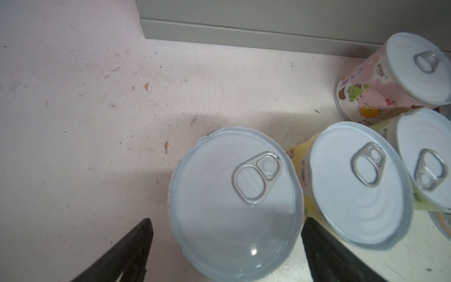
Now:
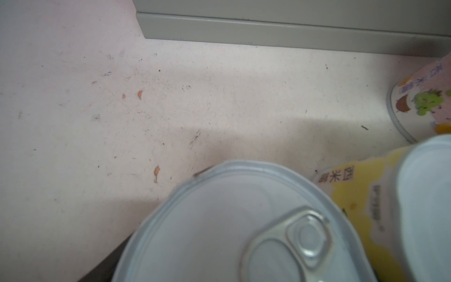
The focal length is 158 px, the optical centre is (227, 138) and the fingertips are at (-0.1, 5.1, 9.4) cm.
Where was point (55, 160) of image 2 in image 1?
[84, 139]
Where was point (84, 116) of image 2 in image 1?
[102, 104]
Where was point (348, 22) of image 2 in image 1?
[308, 30]
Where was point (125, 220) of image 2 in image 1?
[146, 180]
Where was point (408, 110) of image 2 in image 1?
[345, 98]
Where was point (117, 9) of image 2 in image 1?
[117, 10]
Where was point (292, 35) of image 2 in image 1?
[266, 40]
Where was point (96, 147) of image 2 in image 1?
[116, 128]
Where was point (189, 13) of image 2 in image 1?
[185, 21]
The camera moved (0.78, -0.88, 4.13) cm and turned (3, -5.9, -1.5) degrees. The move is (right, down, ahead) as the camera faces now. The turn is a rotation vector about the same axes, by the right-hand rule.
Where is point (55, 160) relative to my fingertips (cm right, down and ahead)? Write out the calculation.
Match in image 1: (84, 139)
Lens distortion: small
With the camera's turn undone = (84, 139) rotated by (-3, 5.9, 1.5) degrees = (111, 144)
Parallax in x = 111 - 55 = 56 px
Pixels from centre = 111 - 227 = -116 px
Depth = (focal length · move right - pixels from centre · move ahead) / parallax = (158 · 0.78 - (-116) · 4.13) / 56 = (123.24 - (-479.08)) / 56 = 602.32 / 56 = 10.8 cm
Right of the camera = (x - centre x) · depth / focal length = (55 - 227) · 10.8 / 158 = -11.8 cm
Down from the camera = (y - centre y) · depth / focal length = (160 - 138) · 10.8 / 158 = 1.5 cm
Offset = (right, down, depth) - fingertips = (-11.8, 1.5, 10.8) - (-0.1, 5.1, 9.4) = (-11.7, -3.6, 1.4) cm
Is that point where the fingertips would close? no
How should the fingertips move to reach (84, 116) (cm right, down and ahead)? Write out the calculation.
Match in image 1: (102, 104)
Lens distortion: small
With the camera's turn undone = (102, 104) rotated by (-3, 5.9, 1.5) degrees = (128, 112)
Parallax in x = 128 - 84 = 44 px
Pixels from centre = 128 - 227 = -99 px
Depth = (focal length · move right - pixels from centre · move ahead) / parallax = (158 · 0.78 - (-99) · 4.13) / 44 = (123.24 - (-408.87)) / 44 = 532.11 / 44 = 12.1 cm
Right of the camera = (x - centre x) · depth / focal length = (84 - 227) · 12.1 / 158 = -11.0 cm
Down from the camera = (y - centre y) · depth / focal length = (116 - 138) · 12.1 / 158 = -1.7 cm
Offset = (right, down, depth) - fingertips = (-11.0, -1.7, 12.1) - (-0.1, 5.1, 9.4) = (-10.9, -6.8, 2.7) cm
Is that point where the fingertips would close? no
